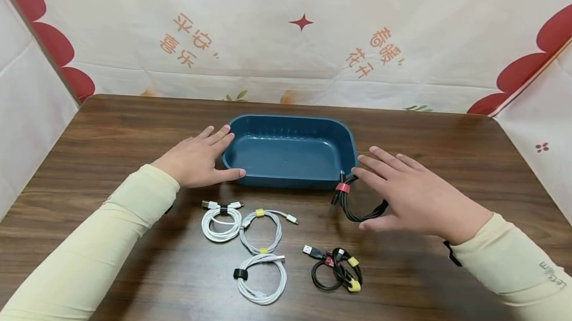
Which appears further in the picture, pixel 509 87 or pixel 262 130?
pixel 509 87

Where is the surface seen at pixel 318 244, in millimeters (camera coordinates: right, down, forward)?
(52, 154, 471)

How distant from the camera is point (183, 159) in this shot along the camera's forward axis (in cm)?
40.2

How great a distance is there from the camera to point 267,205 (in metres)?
0.50

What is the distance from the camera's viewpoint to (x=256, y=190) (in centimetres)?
52.3

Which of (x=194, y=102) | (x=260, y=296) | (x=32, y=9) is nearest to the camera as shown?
(x=260, y=296)

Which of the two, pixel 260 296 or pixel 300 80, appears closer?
pixel 260 296

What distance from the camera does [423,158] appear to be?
602 millimetres

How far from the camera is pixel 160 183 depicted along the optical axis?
36.0 centimetres

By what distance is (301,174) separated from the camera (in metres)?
0.52

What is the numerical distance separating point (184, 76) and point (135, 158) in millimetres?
229

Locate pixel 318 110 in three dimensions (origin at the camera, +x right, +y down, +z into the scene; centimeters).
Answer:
(7.7, -13.5, 68.3)

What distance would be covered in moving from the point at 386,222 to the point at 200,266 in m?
0.28

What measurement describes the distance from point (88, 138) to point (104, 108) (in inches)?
4.39

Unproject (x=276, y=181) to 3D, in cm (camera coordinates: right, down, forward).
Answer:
(-1.9, 4.4, 51.7)

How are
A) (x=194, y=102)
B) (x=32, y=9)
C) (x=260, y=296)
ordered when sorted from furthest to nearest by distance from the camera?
(x=194, y=102) → (x=32, y=9) → (x=260, y=296)

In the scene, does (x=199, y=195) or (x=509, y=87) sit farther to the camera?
(x=509, y=87)

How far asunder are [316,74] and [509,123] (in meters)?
0.47

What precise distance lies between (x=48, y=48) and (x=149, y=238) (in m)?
0.48

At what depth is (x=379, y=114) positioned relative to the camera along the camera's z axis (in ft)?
2.28

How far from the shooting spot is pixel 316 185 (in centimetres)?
50.3

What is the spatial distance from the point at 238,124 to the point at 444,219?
1.238ft

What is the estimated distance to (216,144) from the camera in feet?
1.54
